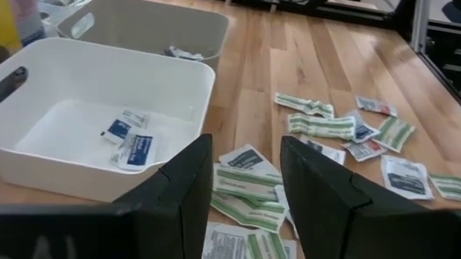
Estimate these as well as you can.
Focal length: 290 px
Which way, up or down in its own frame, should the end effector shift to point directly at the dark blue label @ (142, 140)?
down
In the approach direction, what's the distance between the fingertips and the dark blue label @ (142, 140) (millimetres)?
around 171 mm
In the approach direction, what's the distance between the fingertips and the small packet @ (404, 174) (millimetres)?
around 178 mm
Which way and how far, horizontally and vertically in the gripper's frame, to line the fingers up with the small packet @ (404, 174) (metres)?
0.192 m to the right, then 0.130 m down
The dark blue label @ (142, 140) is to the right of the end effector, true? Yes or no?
no
